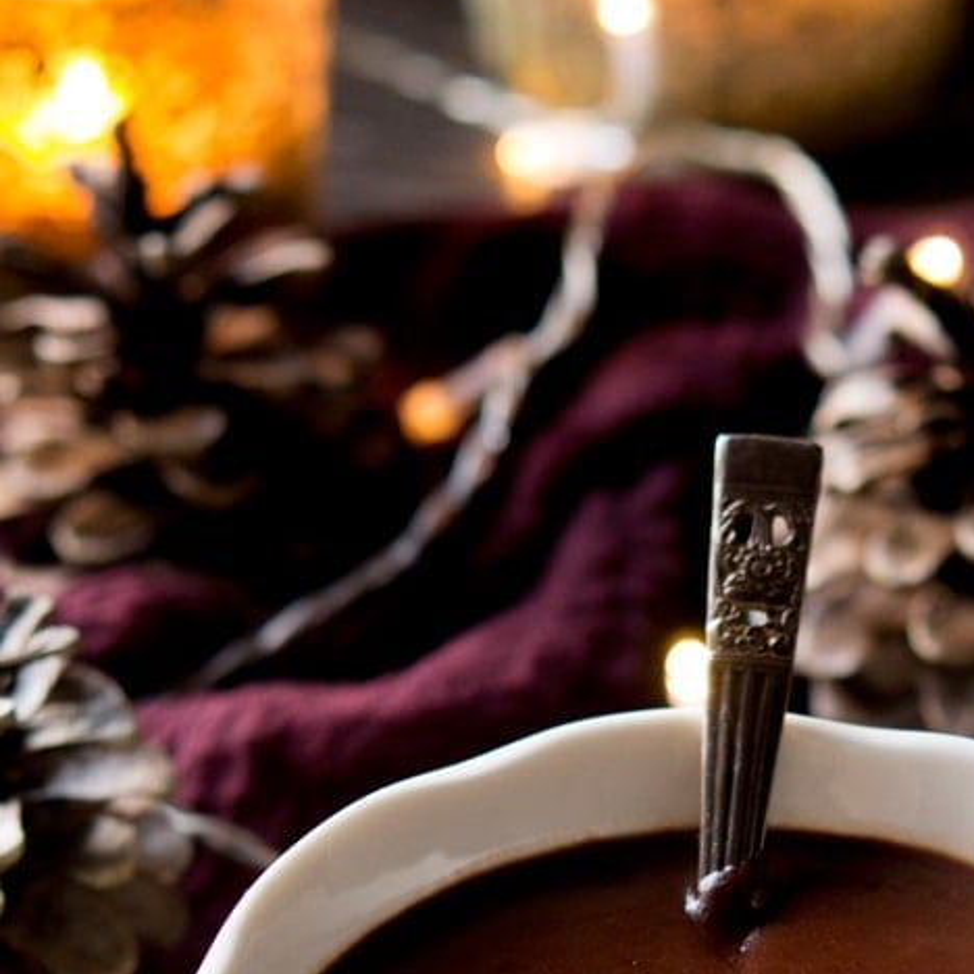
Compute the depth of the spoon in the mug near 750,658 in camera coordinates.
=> about 41.6 cm
